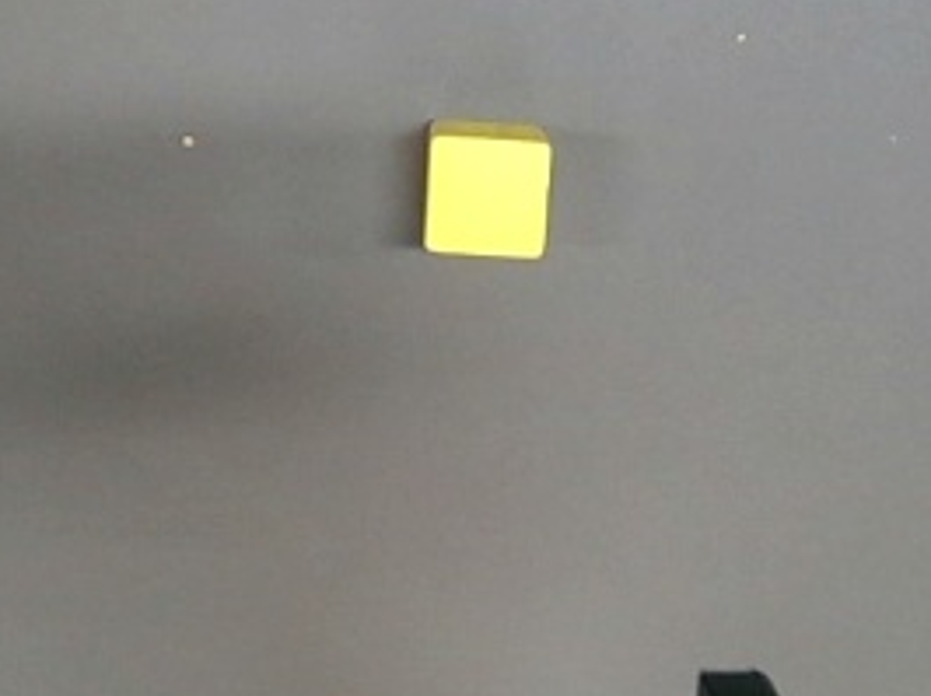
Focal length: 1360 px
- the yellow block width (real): 4.9 cm
